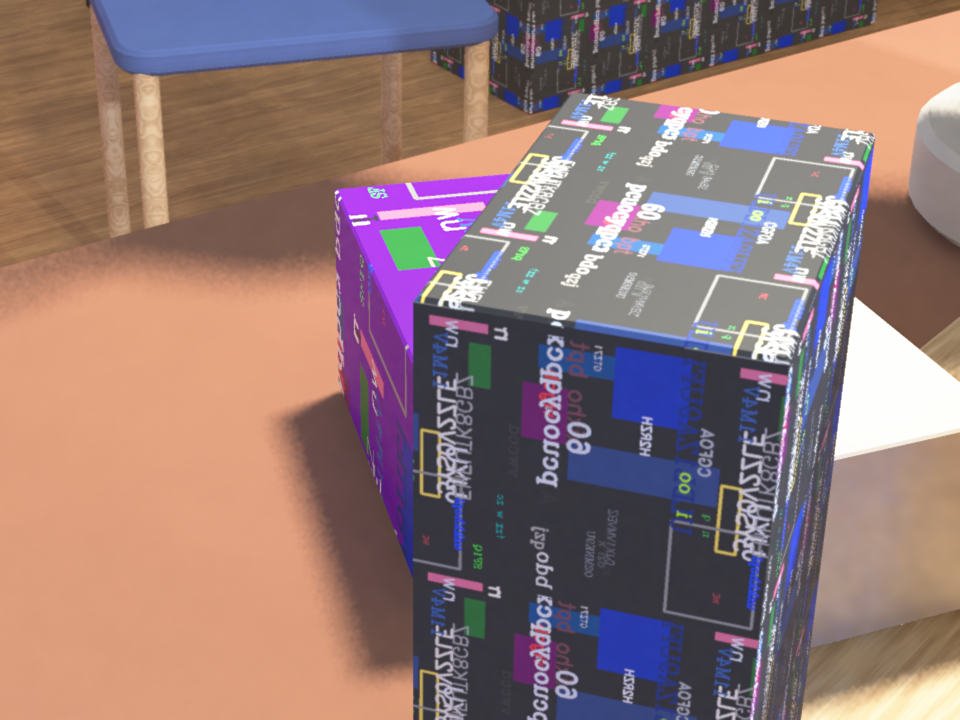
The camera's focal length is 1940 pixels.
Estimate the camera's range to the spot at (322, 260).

0.73 metres

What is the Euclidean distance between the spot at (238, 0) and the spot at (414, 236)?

1.73 metres

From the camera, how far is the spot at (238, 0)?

2.25 metres

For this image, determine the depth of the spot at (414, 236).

0.58 metres

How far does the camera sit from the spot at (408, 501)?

0.55 metres

